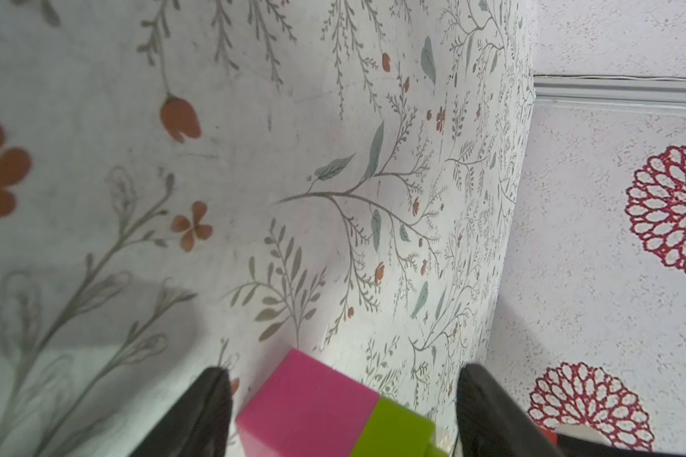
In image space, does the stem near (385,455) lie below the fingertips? Yes.
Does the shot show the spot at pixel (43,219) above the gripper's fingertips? Yes.
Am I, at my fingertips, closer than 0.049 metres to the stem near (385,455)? Yes.
